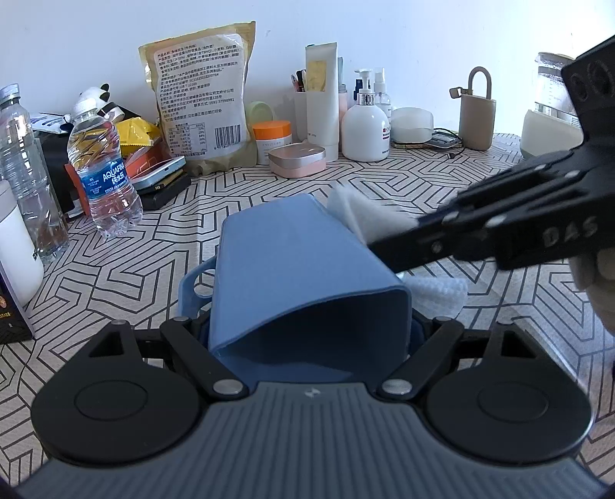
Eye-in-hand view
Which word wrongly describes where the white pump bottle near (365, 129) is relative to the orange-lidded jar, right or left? left
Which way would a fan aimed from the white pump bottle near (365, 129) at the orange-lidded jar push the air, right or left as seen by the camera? left
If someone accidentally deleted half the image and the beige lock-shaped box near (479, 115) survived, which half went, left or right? left
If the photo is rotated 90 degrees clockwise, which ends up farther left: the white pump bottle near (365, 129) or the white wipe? the white wipe
